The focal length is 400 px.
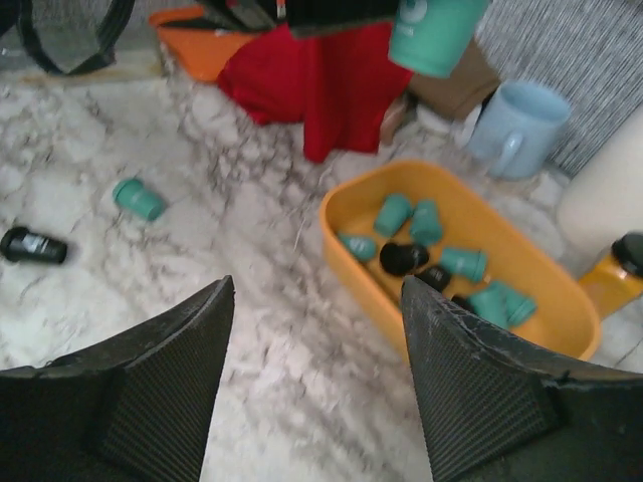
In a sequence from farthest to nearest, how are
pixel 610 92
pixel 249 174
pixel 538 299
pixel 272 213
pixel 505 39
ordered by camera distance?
1. pixel 505 39
2. pixel 610 92
3. pixel 249 174
4. pixel 272 213
5. pixel 538 299

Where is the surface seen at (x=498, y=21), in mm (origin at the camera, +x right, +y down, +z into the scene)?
(262, -332, 584)

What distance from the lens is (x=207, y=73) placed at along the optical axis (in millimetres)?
572

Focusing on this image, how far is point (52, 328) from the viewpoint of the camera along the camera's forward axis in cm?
32.8

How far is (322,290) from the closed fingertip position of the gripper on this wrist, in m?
0.236

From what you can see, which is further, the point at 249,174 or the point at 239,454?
the point at 249,174

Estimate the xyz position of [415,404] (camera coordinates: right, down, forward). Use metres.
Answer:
(0.077, 0.135, 0.329)

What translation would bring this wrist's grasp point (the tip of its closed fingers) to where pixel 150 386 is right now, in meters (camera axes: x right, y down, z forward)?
(-0.030, 0.011, -0.069)

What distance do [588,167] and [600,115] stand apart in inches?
5.44

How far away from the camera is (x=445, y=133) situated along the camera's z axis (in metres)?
0.553

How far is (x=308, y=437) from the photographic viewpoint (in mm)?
304

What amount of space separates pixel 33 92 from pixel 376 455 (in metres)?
0.586

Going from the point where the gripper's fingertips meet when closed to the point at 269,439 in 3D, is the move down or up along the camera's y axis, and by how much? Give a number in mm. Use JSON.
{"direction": "down", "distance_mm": 132}

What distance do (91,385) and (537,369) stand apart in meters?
0.074

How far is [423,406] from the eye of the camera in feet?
0.385

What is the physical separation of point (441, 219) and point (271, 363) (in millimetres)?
239

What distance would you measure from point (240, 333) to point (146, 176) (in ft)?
0.732

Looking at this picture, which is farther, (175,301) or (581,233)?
(581,233)

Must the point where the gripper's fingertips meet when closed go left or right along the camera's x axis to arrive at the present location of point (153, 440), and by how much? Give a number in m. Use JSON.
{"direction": "left", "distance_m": 0.029}

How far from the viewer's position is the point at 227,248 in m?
0.399

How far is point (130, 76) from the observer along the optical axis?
548 millimetres

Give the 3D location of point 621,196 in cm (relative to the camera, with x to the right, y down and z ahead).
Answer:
(30.2, -4.7, 39.5)

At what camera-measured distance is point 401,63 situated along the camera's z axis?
0.136m

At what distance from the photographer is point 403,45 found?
0.133 metres

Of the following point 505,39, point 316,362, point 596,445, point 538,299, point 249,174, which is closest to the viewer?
point 596,445

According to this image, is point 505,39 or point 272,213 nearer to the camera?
point 272,213

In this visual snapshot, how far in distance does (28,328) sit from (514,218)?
1.686ft
